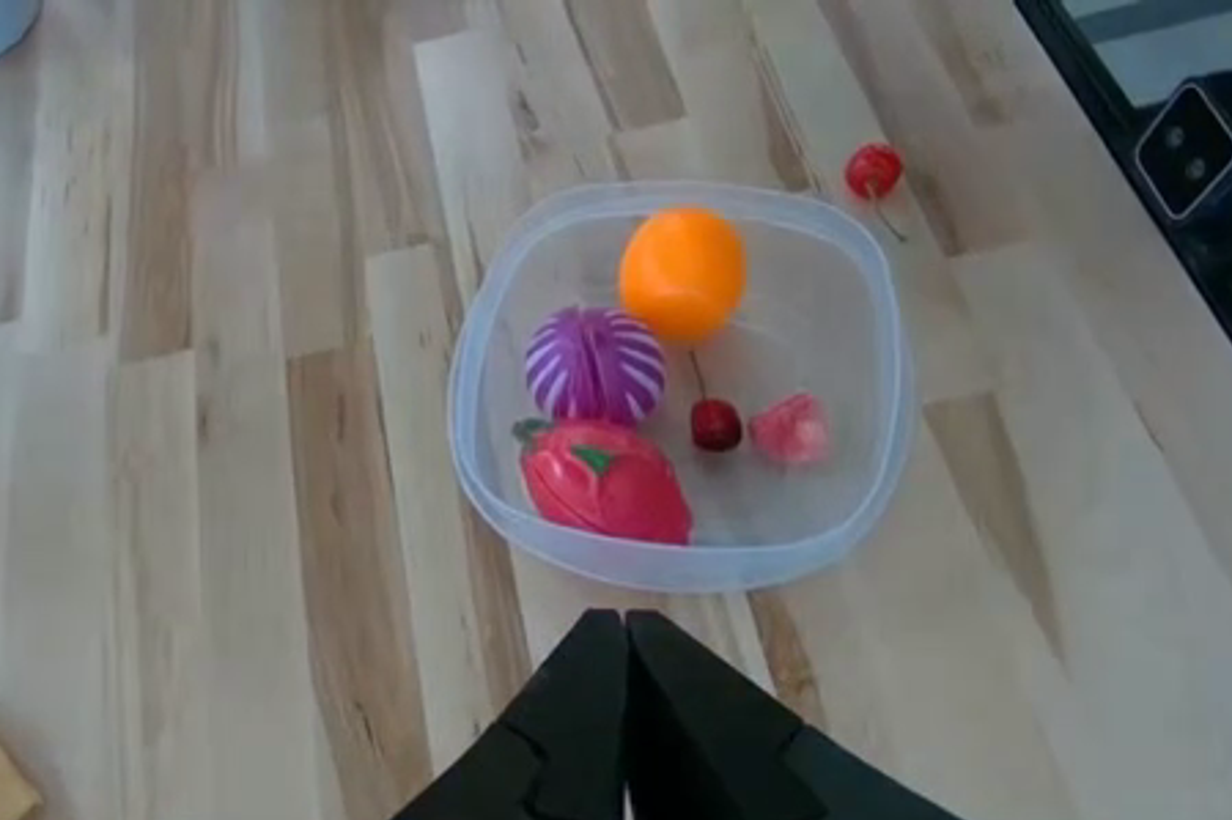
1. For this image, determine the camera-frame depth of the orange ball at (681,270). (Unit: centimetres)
35.9cm
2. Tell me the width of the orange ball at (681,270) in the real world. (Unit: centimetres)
5.2cm
